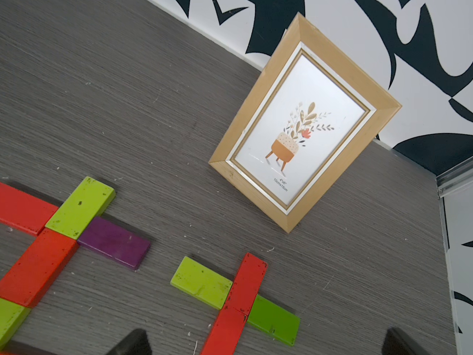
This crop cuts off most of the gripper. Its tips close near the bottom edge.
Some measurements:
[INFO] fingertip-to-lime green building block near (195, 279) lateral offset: 82 mm left
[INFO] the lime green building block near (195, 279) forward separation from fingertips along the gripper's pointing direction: 133 mm
